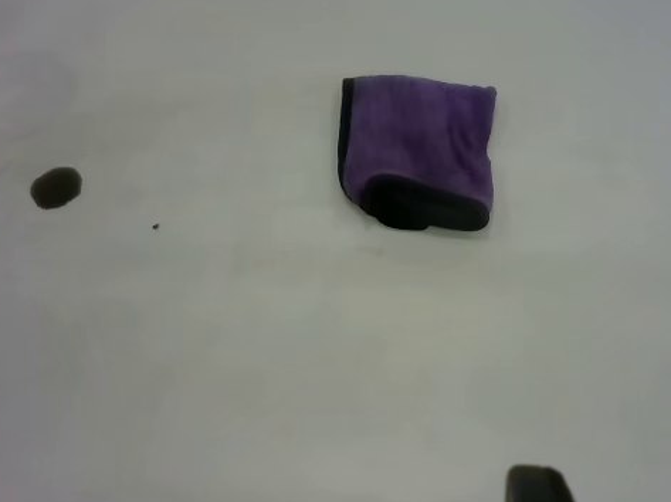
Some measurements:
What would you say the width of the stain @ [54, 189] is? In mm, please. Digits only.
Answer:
35
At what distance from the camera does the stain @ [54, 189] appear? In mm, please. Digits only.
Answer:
597
